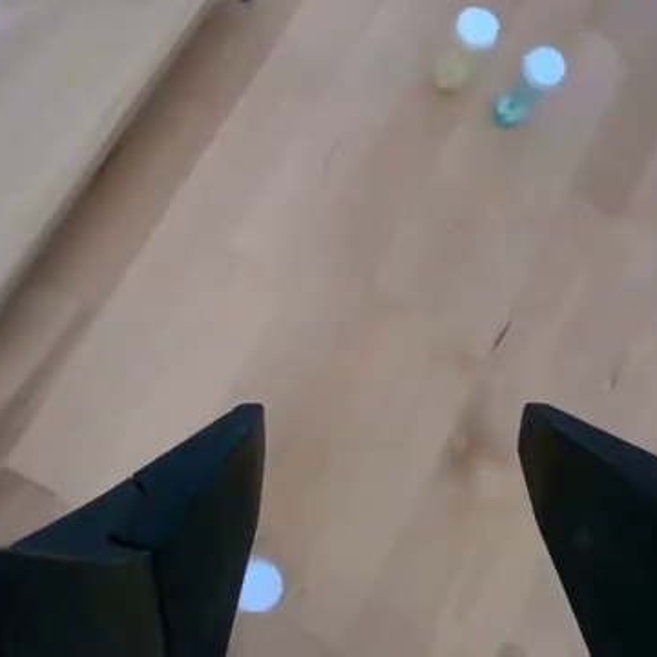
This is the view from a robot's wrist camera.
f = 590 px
[request] Compared with the jaws, is the yellowish bottle near [486, 28] on the left or the right?
A) right B) left
[reply] A) right
[request] right of the claw: the cap near [542, 62]?
A) No B) Yes
[reply] B) Yes
[request] Is the cap near [542, 62] higher or lower than the gripper's aim point in the wrist camera, and by what distance?
A) down 0.09 m B) up 0.09 m
[reply] B) up 0.09 m
[request] In the camera on the hand, the yellowish bottle near [486, 28] is how much up or down from the gripper center line?
A) up 0.11 m B) down 0.11 m
[reply] A) up 0.11 m
[request] Along the gripper's pointing direction, how far is the fingertip plane from the cap near [542, 62]?
A) 0.48 m B) 0.32 m
[reply] B) 0.32 m
